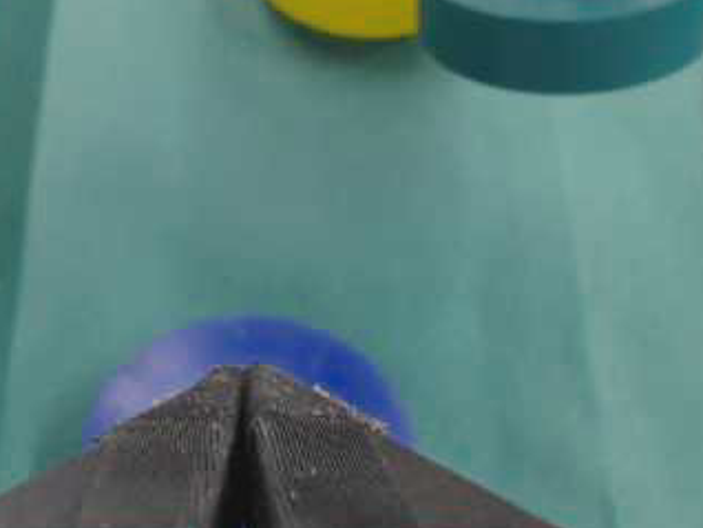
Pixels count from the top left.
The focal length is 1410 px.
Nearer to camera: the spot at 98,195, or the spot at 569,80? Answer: spot at 569,80
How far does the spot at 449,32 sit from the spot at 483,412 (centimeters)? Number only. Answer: 9.7
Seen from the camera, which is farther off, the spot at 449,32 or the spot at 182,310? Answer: spot at 182,310
